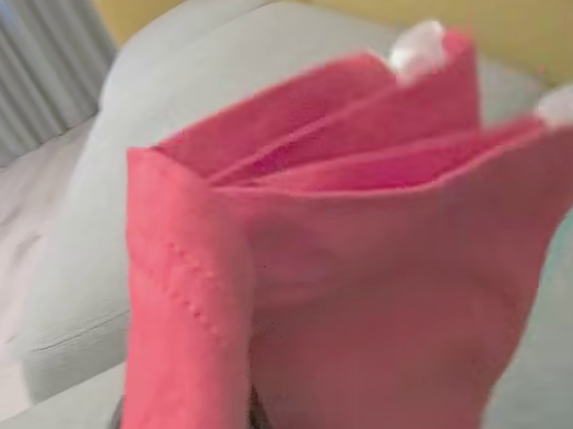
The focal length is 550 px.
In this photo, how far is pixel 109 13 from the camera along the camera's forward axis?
252.2 cm

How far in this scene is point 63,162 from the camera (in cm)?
269.2

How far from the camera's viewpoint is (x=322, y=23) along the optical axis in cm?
95.0

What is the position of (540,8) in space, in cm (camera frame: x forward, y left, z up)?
(53.9, -21.0, 17.1)

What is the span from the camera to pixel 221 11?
1.645 meters

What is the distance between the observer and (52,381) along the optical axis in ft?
1.552

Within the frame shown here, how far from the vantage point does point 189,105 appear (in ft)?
2.695

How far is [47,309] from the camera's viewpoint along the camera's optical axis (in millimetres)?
509

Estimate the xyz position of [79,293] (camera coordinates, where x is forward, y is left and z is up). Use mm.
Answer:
(500, 197, -74)

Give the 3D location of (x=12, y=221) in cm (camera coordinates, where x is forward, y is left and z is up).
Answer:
(220.3, 115.5, -1.6)

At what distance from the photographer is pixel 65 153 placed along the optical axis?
285.3 centimetres

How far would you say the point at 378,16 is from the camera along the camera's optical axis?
95.0 centimetres
